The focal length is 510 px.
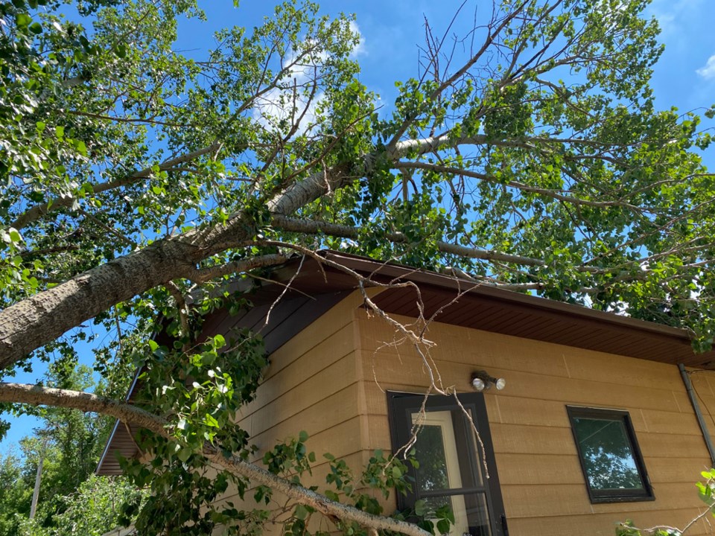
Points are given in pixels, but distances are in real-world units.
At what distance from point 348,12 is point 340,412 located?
7981 millimetres

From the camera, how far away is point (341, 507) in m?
3.35

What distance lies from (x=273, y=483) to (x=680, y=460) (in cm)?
491

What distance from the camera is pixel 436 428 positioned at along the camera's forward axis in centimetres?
421

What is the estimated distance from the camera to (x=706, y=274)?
242 inches

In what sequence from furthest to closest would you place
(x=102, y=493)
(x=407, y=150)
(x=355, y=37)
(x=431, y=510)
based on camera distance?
(x=102, y=493)
(x=355, y=37)
(x=407, y=150)
(x=431, y=510)

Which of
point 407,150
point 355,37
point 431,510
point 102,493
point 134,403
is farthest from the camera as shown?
point 102,493

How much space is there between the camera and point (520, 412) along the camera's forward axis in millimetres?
4867

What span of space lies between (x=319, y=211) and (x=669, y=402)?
5064 mm

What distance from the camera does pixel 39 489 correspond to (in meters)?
29.3

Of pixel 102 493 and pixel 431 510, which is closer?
pixel 431 510

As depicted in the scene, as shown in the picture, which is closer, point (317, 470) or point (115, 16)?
point (317, 470)

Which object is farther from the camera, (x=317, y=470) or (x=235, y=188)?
(x=235, y=188)

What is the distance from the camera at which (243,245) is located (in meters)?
4.93

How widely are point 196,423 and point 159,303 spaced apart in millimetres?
2331

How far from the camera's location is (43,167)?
134 inches

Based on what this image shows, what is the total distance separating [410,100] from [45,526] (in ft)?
75.1

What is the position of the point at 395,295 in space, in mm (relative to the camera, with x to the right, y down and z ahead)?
(324, 241, 4410)

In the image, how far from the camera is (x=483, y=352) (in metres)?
5.02

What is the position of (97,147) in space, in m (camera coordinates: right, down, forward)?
(-3.56, -1.65, 7.01)

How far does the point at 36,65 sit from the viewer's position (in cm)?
385

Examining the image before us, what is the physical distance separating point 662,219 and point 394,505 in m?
5.95

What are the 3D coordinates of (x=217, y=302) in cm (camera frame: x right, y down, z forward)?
(-138, 34, 506)
